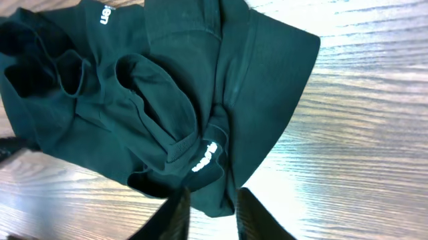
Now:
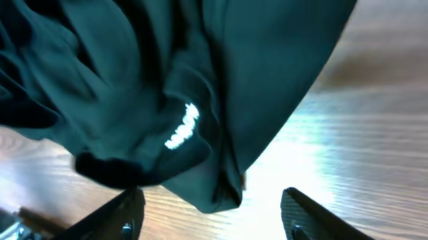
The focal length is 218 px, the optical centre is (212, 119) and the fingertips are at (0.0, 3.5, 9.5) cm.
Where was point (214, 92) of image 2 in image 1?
[228, 139]
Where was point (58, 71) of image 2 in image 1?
[122, 117]
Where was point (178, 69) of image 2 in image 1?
[211, 127]
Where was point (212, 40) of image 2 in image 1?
[228, 111]
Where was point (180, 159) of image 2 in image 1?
[200, 179]
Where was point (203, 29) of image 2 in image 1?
[223, 106]
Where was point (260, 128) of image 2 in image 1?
[251, 160]
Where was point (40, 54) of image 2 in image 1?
[109, 106]
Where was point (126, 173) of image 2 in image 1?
[161, 187]
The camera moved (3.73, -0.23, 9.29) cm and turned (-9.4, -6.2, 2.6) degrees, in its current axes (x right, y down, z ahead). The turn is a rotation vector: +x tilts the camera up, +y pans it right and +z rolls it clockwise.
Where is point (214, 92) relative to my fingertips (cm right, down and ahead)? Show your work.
Match in image 1: (228, 139)
Lens distortion: small
Corrected for the turn = (228, 139) rotated by (9.4, 6.2, -2.6) degrees = (252, 102)
Disparity in x = 252 - 214 = 38 px
Pixels from centre = 252 - 212 = 40 px
Depth = (focal length · move right - pixels from centre · move ahead) / disparity = (218 · 3.73 - 40 · 9.29) / 38 = (813.14 - 371.6) / 38 = 441.54 / 38 = 11.6 cm
Right of the camera = (x - centre x) · depth / focal length = (214 - 212) · 11.6 / 218 = 0.1 cm
Down from the camera = (y - centre y) · depth / focal length = (92 - 119) · 11.6 / 218 = -1.4 cm
Offset = (right, down, depth) - fingertips = (0.1, -1.4, 11.6) - (0.0, 3.5, 9.5) = (0.1, -4.9, 2.1) cm
If I closed now, would that point be between the fingertips? no
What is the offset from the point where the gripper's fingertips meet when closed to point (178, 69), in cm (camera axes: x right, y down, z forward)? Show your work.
Match in image 1: (211, 127)
Lens distortion: small
Corrected for the turn = (211, 127) rotated by (9.4, 6.2, -2.6) degrees = (234, 90)
Disparity in x = 234 - 178 = 56 px
Pixels from centre = 234 - 212 = 22 px
Depth = (focal length · move right - pixels from centre · move ahead) / disparity = (218 · 3.73 - 22 · 9.29) / 56 = (813.14 - 204.38) / 56 = 608.76 / 56 = 10.9 cm
Right of the camera = (x - centre x) · depth / focal length = (178 - 212) · 10.9 / 218 = -1.7 cm
Down from the camera = (y - centre y) · depth / focal length = (69 - 119) · 10.9 / 218 = -2.5 cm
Offset = (right, down, depth) - fingertips = (-1.7, -2.5, 10.9) - (0.0, 3.5, 9.5) = (-1.7, -6.0, 1.4) cm
If I closed now, would that point be between the fingertips? no
